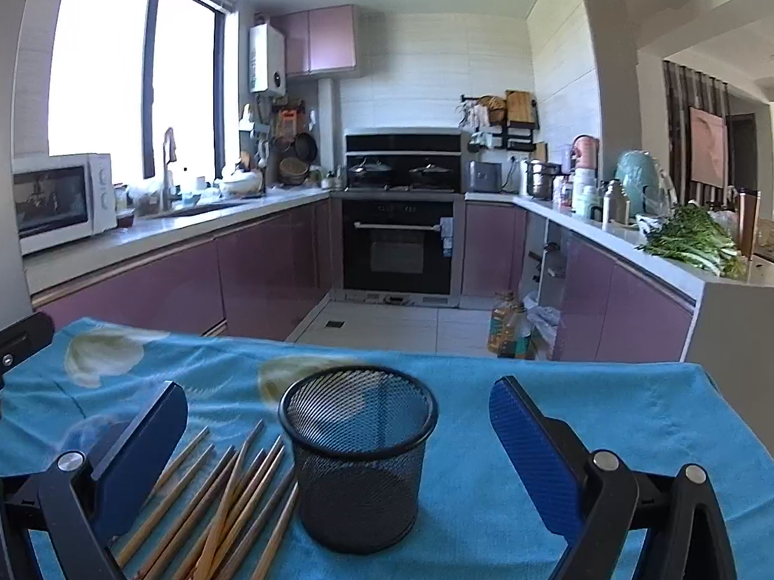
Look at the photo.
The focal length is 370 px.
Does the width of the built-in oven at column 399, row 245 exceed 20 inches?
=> Yes.
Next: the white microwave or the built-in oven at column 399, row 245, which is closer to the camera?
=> white microwave
